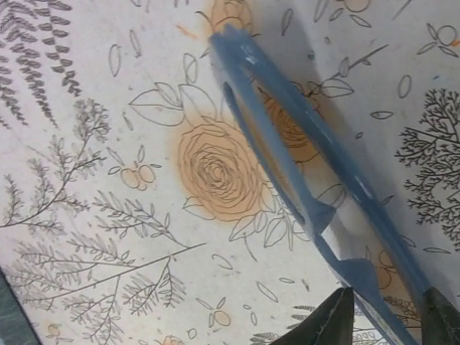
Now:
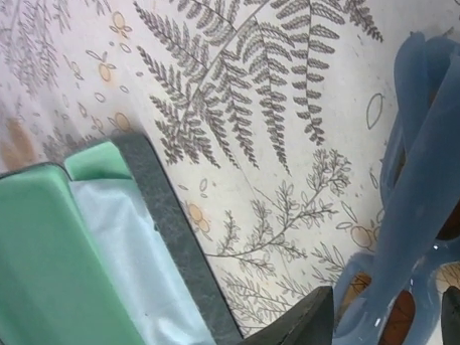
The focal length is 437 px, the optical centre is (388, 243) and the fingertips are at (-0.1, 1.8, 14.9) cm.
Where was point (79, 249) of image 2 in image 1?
out of view
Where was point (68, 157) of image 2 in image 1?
out of view
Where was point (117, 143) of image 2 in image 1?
out of view
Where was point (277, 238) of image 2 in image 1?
[59, 195]
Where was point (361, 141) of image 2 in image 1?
[111, 88]
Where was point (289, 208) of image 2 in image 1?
[64, 162]
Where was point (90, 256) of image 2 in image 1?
out of view
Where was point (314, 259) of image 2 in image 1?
[96, 208]
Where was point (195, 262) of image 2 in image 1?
out of view
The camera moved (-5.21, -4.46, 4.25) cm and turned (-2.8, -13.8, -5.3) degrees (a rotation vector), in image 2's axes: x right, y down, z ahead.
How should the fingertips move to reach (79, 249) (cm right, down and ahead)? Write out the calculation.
Same point in image 1: out of view, so can't triangulate
Depth by eye ≈ 24.7 cm
Right of the camera ≈ -17.8 cm
Down from the camera ≈ 0.4 cm
From the fingertips = (right, down, depth) − fingertips = (-17.8, 0.4, 24.7) − (-0.1, 1.8, 14.9) = (-17.7, -1.4, 9.8) cm
Between the fingers? no
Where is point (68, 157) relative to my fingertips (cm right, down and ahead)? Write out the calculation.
Same point in image 1: out of view, so can't triangulate
Depth by eye ≈ 23.1 cm
Right of the camera ≈ -17.2 cm
Down from the camera ≈ -4.6 cm
From the fingertips = (right, down, depth) − fingertips = (-17.2, -4.6, 23.1) − (-0.1, 1.8, 14.9) = (-17.1, -6.4, 8.2) cm
Between the fingers? no
